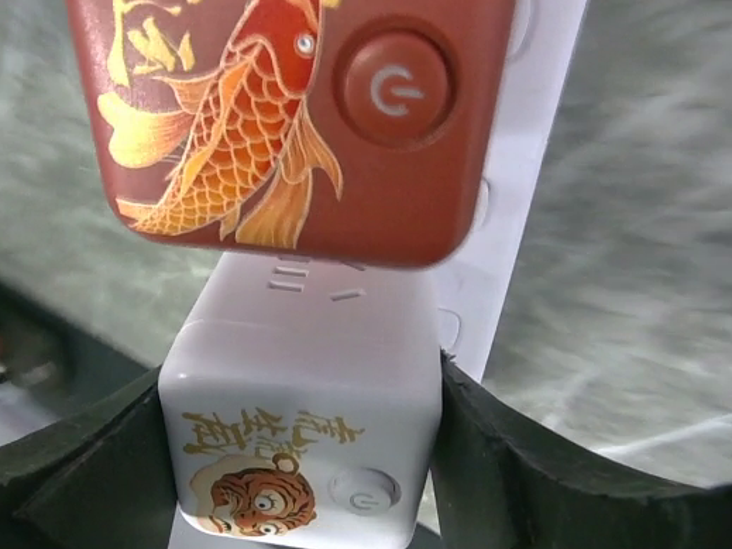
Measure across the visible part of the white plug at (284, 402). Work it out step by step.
Real span ~ 5.3 cm
Edge pixels: (160, 389), (437, 420)
Span in the image = sqrt((437 - 160)**2 + (420 - 389)**2) = 279 px
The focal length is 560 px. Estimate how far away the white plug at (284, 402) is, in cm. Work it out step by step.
Depth = focal length * real span / span in the image = 560 * 5.3 / 279 = 10.6 cm
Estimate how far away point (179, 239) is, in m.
0.084
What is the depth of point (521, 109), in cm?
13.3
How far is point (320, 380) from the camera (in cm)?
10.3
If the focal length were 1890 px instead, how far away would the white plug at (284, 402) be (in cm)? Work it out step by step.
Depth = focal length * real span / span in the image = 1890 * 5.3 / 279 = 35.9 cm
